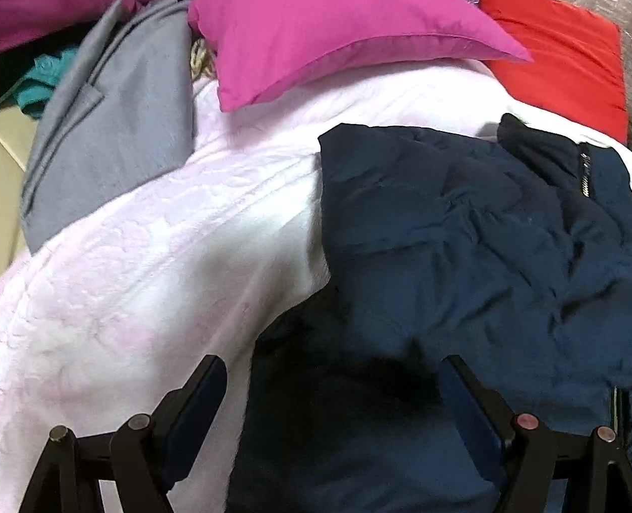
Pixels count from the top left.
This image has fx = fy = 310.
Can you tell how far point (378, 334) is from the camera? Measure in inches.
5.2 in

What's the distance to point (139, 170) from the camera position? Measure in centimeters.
33.6 cm

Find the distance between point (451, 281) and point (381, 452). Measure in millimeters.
88 mm

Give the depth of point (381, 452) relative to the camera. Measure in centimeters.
11.9 cm

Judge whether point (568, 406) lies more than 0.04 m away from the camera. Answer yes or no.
yes

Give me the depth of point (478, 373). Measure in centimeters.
10.9 cm

